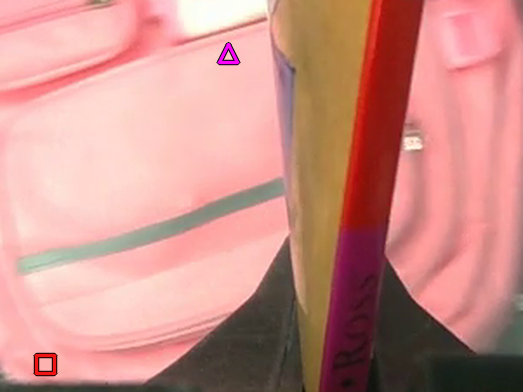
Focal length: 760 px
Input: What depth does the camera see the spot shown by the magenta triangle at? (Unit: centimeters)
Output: Close to 42.0 centimeters.
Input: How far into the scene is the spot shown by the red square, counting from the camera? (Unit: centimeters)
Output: Its depth is about 42.1 centimeters.
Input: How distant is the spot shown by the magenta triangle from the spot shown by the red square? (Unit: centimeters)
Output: I get 19.5 centimeters.
